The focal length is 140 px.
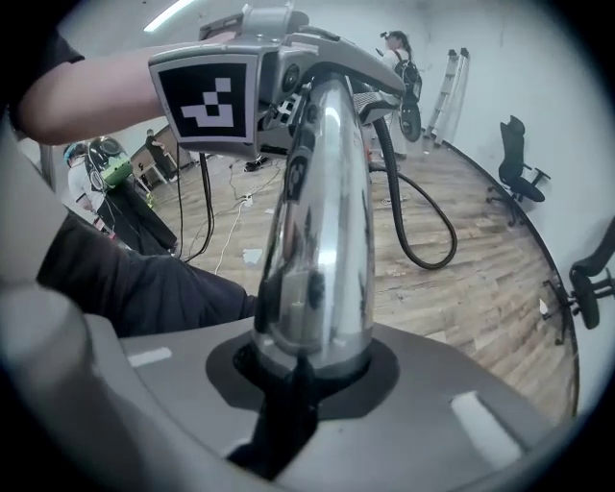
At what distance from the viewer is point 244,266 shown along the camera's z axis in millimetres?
1064

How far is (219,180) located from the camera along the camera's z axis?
85.80 inches

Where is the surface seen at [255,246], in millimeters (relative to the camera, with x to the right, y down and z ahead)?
(-430, 42, 1168)

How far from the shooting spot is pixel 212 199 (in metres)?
1.809

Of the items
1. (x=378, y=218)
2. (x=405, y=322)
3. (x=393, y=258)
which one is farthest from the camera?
(x=378, y=218)

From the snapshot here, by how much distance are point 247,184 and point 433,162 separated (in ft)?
8.893

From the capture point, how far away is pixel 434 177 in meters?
1.367

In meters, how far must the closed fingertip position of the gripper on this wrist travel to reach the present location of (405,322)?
0.885

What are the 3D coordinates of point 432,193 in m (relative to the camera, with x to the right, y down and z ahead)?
(1.319, -0.501, 1.209)

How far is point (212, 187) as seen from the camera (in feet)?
6.748

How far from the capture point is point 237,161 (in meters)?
2.528

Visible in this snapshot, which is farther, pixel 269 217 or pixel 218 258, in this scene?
pixel 269 217

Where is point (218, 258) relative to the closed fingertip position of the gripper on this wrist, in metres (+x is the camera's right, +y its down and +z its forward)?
(-0.763, 0.101, 1.046)

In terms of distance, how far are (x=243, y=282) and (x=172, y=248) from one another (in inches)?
48.03

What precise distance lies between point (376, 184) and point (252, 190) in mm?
1449

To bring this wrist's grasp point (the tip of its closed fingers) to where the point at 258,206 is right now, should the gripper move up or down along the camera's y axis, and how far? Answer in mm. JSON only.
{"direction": "up", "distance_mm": 430}

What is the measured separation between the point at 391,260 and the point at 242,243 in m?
1.180

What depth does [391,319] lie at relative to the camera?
2.272 feet

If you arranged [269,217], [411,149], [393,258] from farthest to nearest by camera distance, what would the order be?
[411,149], [269,217], [393,258]

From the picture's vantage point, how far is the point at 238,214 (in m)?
1.467

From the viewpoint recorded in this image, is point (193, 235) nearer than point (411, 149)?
Yes

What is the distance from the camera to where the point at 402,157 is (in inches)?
67.88

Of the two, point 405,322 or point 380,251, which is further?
point 380,251

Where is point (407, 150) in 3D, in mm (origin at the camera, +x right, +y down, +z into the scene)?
(1631, -1474, 1855)

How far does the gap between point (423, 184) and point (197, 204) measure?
298.7cm

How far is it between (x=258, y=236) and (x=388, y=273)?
1048 mm

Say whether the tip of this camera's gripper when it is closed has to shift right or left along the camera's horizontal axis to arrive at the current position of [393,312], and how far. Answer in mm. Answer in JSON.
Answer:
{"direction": "right", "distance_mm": 499}
